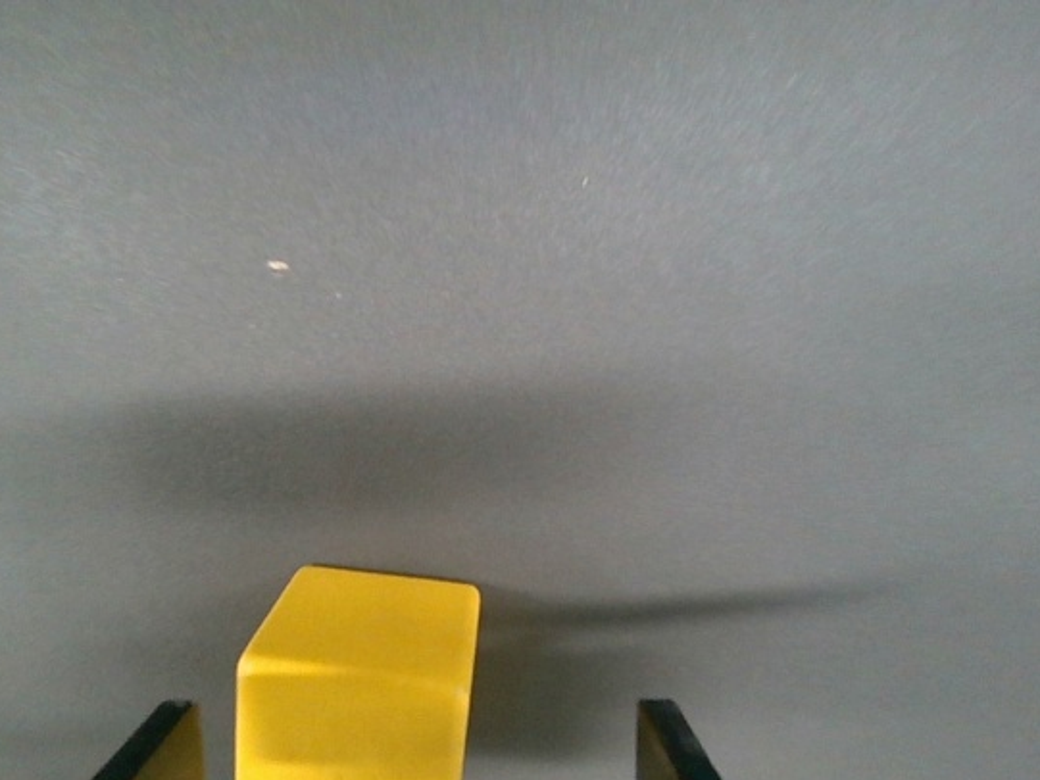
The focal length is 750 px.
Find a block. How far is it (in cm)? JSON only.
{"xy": [356, 715], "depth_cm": 15.0}
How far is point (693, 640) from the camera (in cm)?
19.8
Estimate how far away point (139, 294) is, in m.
0.186
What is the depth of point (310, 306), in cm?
18.4
